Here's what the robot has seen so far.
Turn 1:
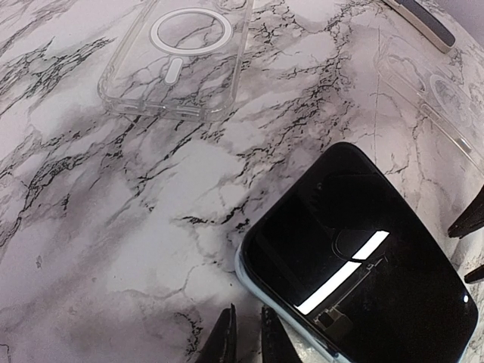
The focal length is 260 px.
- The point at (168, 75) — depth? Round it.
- 13cm
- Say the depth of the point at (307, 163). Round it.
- 13cm
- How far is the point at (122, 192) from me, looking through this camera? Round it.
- 11cm
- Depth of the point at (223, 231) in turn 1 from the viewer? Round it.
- 11cm
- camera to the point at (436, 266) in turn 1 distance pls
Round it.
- 10cm
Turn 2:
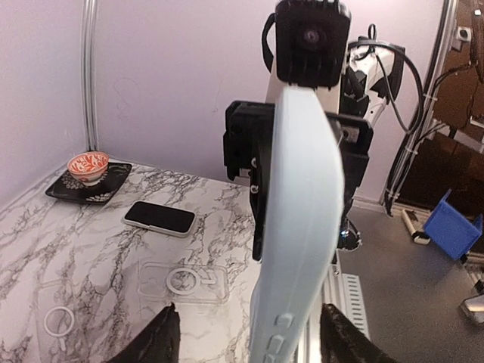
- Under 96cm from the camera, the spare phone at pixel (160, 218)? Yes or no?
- yes
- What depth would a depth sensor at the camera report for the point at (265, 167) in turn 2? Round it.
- 13cm
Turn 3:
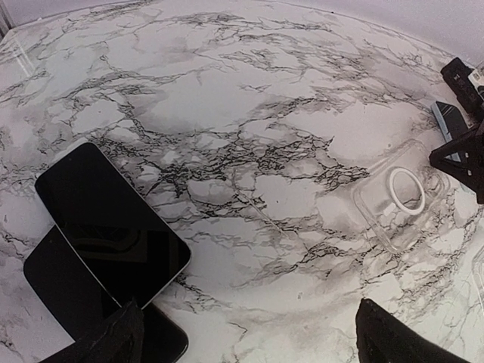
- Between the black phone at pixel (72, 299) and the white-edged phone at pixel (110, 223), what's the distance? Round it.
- 7cm
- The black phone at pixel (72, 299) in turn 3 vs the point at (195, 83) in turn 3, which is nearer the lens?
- the black phone at pixel (72, 299) in turn 3
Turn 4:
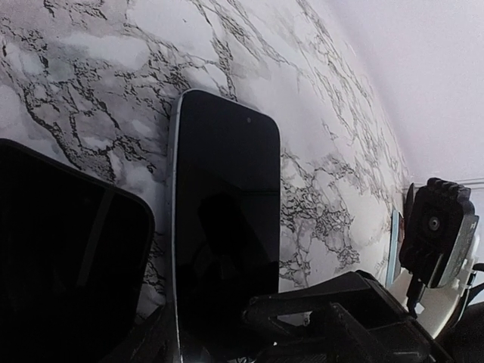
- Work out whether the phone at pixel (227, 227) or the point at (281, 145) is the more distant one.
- the point at (281, 145)
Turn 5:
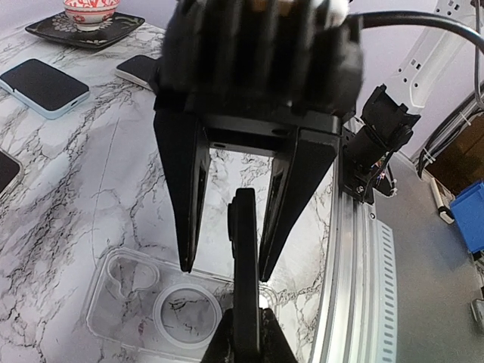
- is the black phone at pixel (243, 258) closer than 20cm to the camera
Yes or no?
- yes
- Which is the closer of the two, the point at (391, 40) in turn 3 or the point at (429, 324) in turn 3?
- the point at (429, 324) in turn 3
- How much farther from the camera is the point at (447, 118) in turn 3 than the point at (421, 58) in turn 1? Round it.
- 10cm
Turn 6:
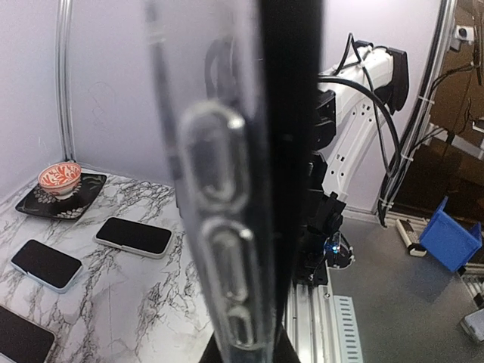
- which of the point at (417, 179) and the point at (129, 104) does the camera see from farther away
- the point at (417, 179)
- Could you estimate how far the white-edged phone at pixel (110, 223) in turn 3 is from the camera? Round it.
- 18cm
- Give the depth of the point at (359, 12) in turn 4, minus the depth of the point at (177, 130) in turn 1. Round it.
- 19cm
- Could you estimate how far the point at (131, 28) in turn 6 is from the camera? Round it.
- 54cm
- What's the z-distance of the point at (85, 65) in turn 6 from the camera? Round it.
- 59cm
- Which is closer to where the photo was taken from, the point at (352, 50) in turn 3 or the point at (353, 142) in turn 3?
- the point at (353, 142) in turn 3
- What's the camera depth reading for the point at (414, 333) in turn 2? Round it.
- 35cm
